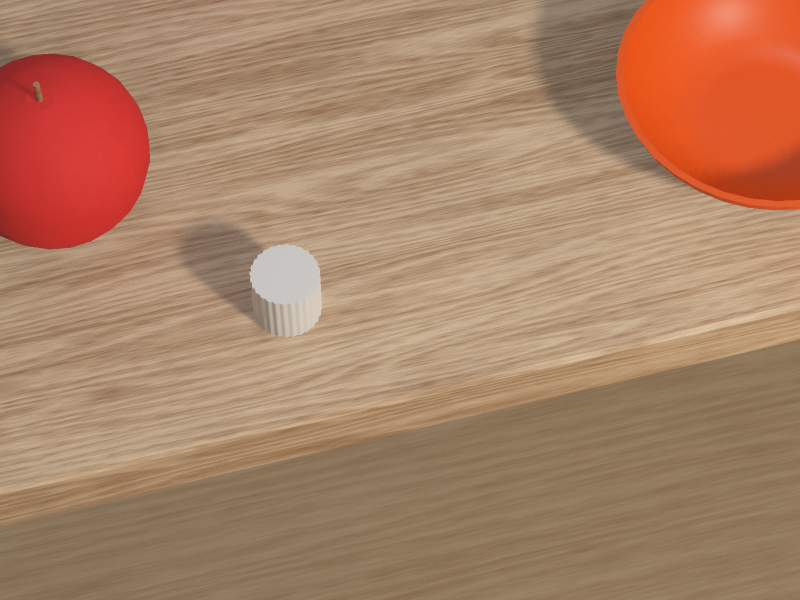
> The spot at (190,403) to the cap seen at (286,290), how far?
Approximately 6cm
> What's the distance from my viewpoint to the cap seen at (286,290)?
Approximately 94cm
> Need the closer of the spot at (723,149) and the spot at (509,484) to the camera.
The spot at (723,149)
